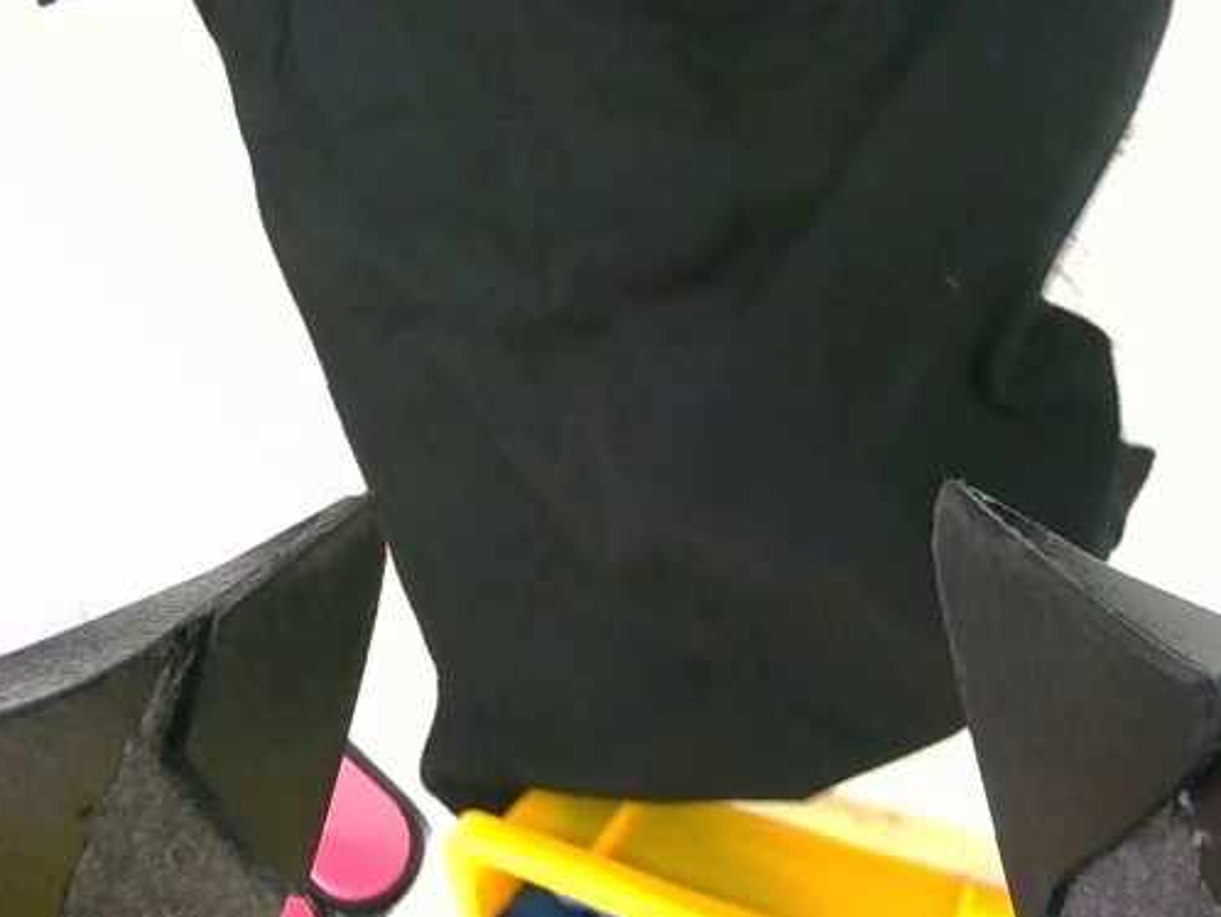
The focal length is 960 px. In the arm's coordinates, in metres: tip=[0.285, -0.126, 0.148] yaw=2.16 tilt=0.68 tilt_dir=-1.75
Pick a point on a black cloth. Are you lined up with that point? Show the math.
Black cloth: at (682, 128)
Where the gripper would land, going straight down: (909, 283)
Error right in the image: about -0.070 m
Error up in the image: about 0.034 m
Image right, in the arm's axes = (cos(yaw), sin(yaw)) = (cos(2.16), sin(2.16)) = (-0.556, 0.831)
Image up, in the arm's axes = (-sin(yaw), cos(yaw)) = (-0.831, -0.556)
Move = error right * image right + error up * image up = -0.070 * (-0.556, 0.831) + 0.034 * (-0.831, -0.556) = (0.011, -0.077) m
New position = tip + move = (0.285, -0.126) + (0.011, -0.077) = (0.296, -0.203) m
Distance to move = sqrt(0.011^2 + (-0.077)^2) = 0.078 m
Lined up (within 0.02 m)? 0.078 >= 0.02, so no
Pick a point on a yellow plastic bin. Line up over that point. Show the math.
Yellow plastic bin: at (741, 886)
Where the gripper would land, going straight down: (909, 283)
Error right in the image: about -0.027 m
Error up in the image: about -0.208 m
Image right, in the arm's axes = (cos(yaw), sin(yaw)) = (cos(2.16), sin(2.16)) = (-0.556, 0.831)
Image up, in the arm's axes = (-sin(yaw), cos(yaw)) = (-0.831, -0.556)
Move = error right * image right + error up * image up = -0.027 * (-0.556, 0.831) + (-0.208) * (-0.831, -0.556) = (0.188, 0.093) m
New position = tip + move = (0.285, -0.126) + (0.188, 0.093) = (0.473, -0.033) m
Distance to move = sqrt(0.188^2 + 0.093^2) = 0.210 m
Lined up already (within 0.02 m)? 0.210 >= 0.02, so no
